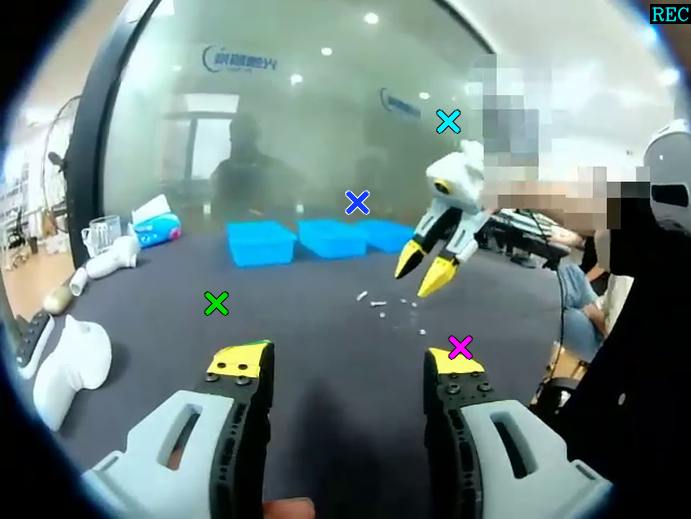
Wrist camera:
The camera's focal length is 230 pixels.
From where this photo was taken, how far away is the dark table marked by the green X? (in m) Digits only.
0.254

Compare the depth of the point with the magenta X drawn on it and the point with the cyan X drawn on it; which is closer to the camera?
point with the magenta X drawn on it

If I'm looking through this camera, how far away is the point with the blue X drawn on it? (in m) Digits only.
0.812

